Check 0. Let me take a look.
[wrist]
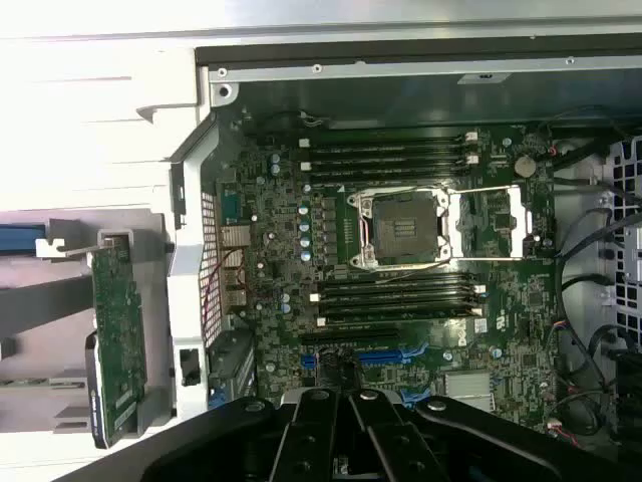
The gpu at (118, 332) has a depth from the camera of 31.7 cm.
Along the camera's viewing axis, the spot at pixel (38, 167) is 36.8 cm out.
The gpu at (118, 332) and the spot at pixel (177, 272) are 14.9 cm apart.
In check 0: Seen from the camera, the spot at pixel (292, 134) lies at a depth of 35.1 cm.
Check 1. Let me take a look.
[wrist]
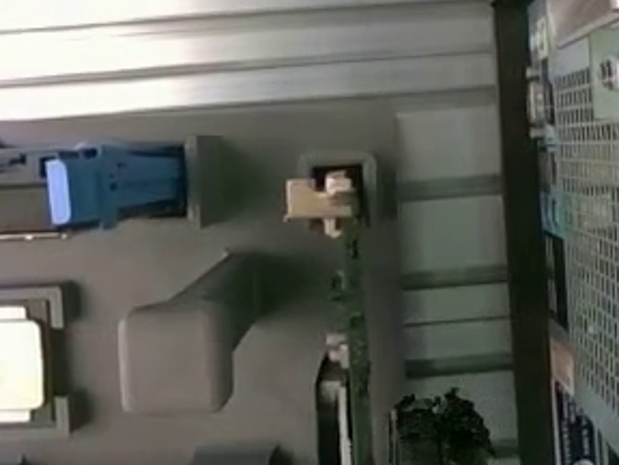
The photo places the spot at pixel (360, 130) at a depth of 37.0 cm.
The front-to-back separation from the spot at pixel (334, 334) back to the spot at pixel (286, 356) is 7.1 cm.
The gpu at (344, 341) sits 30.0 cm from the camera.
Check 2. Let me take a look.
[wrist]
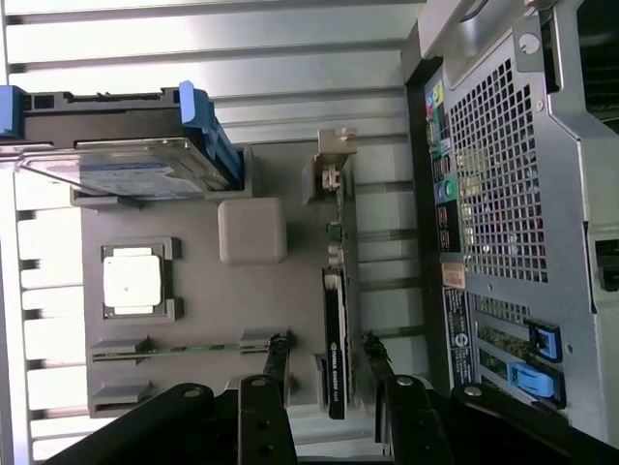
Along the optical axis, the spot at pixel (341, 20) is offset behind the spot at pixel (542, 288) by 14.0 cm.
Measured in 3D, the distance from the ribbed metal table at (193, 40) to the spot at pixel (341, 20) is 12.4 cm.
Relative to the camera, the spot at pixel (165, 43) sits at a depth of 31.1 cm.
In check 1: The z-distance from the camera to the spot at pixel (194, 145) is 33.4 cm.
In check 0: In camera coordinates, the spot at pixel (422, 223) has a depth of 35.9 cm.
